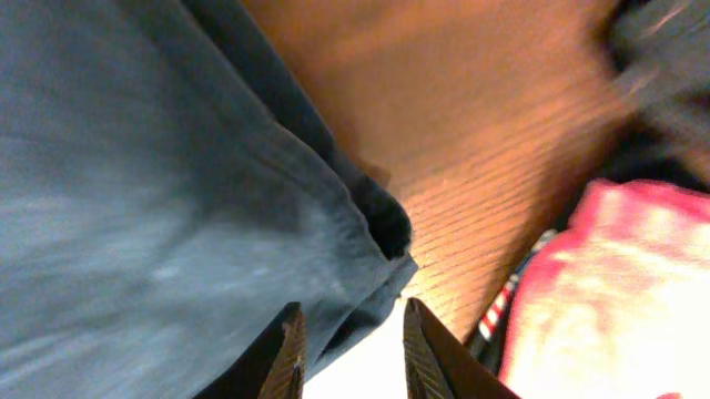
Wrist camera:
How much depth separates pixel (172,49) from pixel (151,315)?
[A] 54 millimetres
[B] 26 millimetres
[B]
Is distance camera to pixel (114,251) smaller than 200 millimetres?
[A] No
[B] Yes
[B]
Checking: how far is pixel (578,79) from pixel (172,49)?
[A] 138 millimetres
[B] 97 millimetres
[A]
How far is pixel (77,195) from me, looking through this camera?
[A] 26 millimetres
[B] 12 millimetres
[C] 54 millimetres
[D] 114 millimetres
[D]
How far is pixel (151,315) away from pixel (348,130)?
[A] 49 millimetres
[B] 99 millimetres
[B]
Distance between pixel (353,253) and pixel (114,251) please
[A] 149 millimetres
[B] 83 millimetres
[B]
